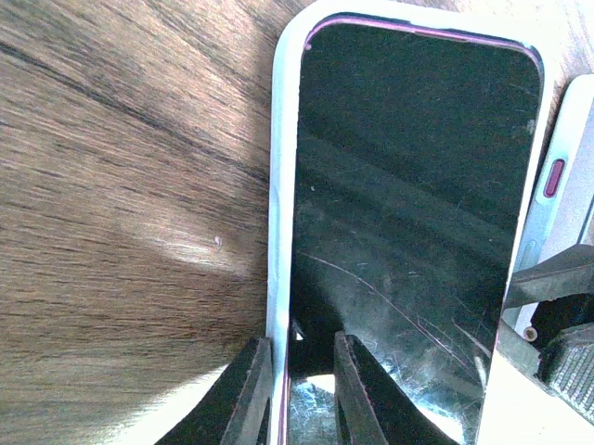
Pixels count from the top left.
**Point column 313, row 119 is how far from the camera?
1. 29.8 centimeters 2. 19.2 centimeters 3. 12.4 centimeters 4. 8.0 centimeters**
4. 8.0 centimeters

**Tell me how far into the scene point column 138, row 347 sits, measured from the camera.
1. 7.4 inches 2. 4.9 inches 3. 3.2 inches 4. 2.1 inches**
3. 3.2 inches

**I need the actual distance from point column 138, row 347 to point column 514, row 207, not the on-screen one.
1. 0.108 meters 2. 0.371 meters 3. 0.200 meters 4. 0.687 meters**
1. 0.108 meters

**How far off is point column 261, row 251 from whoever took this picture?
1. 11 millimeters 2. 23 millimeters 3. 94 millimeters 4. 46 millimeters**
3. 94 millimeters

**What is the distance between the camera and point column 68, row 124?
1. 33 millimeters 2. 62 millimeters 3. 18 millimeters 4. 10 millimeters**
2. 62 millimeters

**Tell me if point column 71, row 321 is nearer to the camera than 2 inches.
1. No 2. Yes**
1. No

